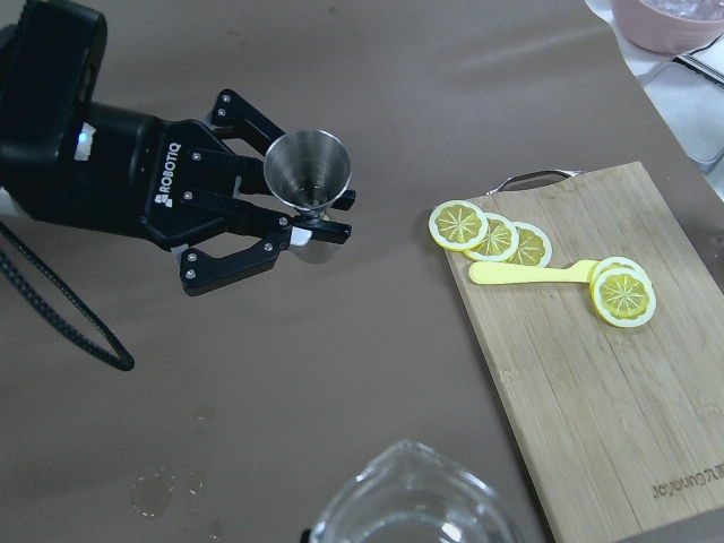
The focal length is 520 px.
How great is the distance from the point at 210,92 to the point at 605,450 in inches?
22.25

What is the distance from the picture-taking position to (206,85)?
63.5 cm

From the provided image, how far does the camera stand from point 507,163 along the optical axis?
58.6cm

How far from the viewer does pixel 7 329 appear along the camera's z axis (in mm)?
492

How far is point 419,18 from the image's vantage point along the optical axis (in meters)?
0.694

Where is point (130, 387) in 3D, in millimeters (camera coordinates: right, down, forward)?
(-209, 106, 470)

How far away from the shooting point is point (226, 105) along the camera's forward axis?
1.076ft

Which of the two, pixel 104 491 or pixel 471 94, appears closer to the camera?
pixel 104 491

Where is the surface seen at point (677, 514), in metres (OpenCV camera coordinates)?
(0.249, 0.194, 0.413)

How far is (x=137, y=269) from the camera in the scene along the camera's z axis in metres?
0.522

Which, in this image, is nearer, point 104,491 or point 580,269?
point 104,491

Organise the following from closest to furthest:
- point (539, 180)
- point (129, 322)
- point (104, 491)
1. point (104, 491)
2. point (129, 322)
3. point (539, 180)

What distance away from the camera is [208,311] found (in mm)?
503

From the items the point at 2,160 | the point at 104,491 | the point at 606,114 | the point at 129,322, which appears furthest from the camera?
the point at 606,114

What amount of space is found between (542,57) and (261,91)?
35.4 cm

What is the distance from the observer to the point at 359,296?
512 mm

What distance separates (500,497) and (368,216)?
0.293 metres

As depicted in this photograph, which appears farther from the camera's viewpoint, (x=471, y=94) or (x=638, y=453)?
(x=471, y=94)

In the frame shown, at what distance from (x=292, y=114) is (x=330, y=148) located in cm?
34.7

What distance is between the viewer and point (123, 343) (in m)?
0.488

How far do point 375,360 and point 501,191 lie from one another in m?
0.234

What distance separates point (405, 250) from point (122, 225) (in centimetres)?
29.6

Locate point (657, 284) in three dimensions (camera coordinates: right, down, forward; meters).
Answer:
(0.283, 0.014, 0.502)
